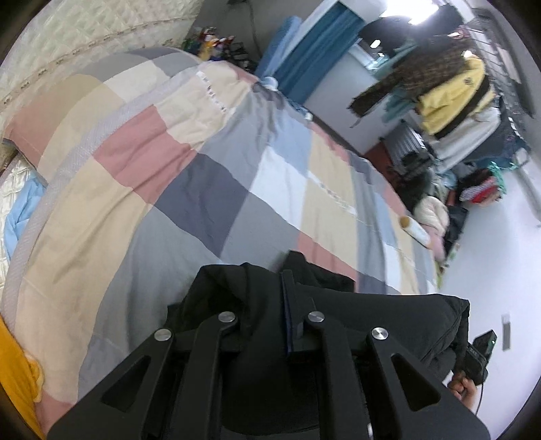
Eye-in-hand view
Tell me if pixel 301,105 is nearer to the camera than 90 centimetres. No
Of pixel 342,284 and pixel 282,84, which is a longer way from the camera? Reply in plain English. In terms of distance to the camera, between pixel 342,284 and pixel 282,84 the larger belongs to pixel 282,84.
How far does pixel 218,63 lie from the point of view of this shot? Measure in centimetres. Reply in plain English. Seen from the camera, pixel 218,63 lies at a depth of 56.0 centimetres.
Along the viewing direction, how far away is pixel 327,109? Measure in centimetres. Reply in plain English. Measured from the camera, pixel 327,109 is 194.5 centimetres away.
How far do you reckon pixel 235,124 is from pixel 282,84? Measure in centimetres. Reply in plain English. The straight-line distance between pixel 235,124 and pixel 282,84 is 158.2 centimetres.
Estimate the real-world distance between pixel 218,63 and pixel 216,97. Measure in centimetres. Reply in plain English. In the real scene, pixel 218,63 and pixel 216,97 are separated by 18.4 centimetres, point to point.
